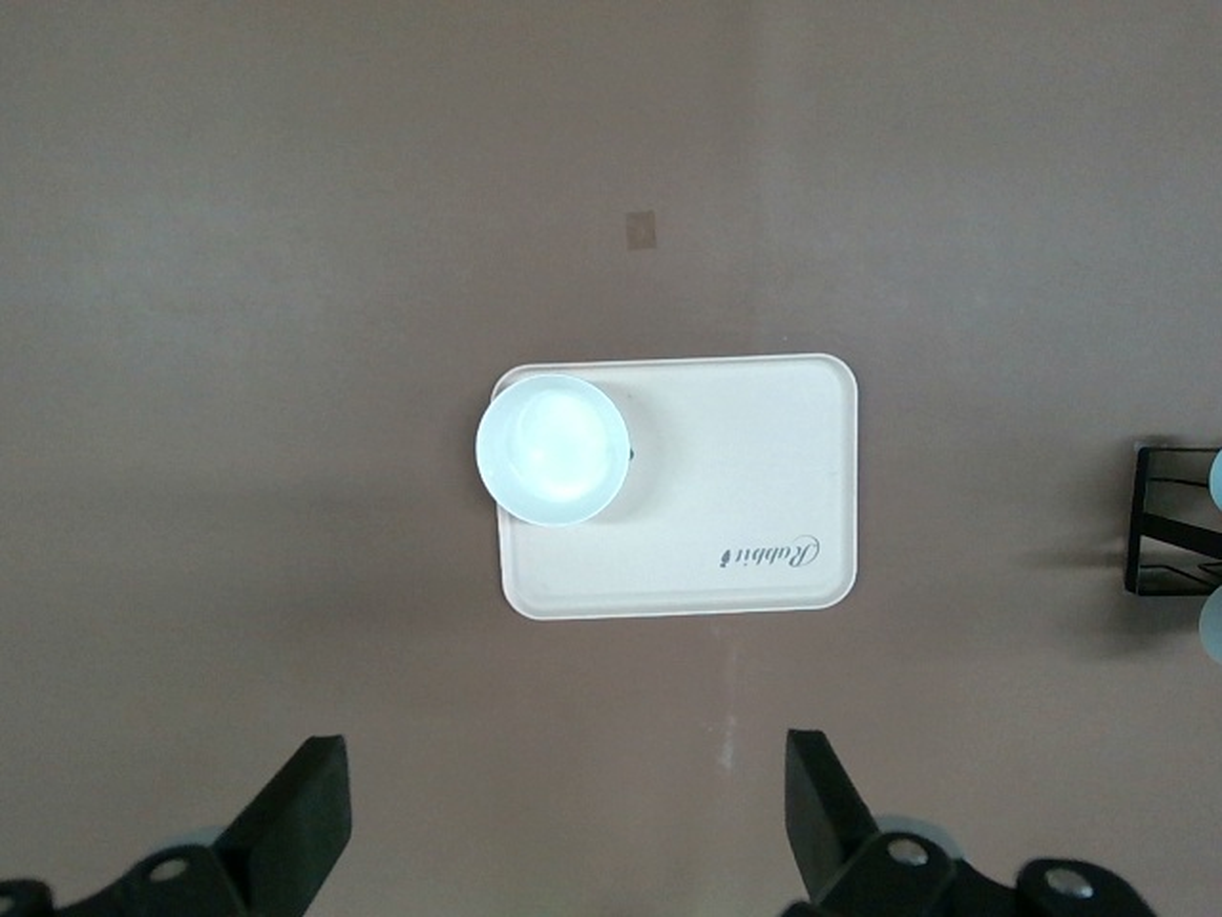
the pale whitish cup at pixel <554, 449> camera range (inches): 24.1
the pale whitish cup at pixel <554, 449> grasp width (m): 0.119
